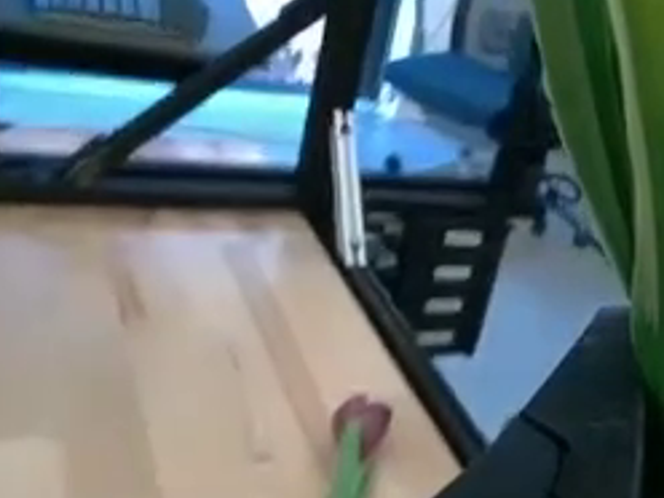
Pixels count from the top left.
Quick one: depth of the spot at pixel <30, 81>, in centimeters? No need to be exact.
115 cm or so.
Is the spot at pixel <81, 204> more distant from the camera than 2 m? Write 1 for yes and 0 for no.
0
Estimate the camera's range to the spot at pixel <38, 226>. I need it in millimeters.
It's 812 mm away.
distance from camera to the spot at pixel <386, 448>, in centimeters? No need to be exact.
61 cm, roughly.
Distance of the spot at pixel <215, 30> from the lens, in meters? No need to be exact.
I'd say 1.20 m.
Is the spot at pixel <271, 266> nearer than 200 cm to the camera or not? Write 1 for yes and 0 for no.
1
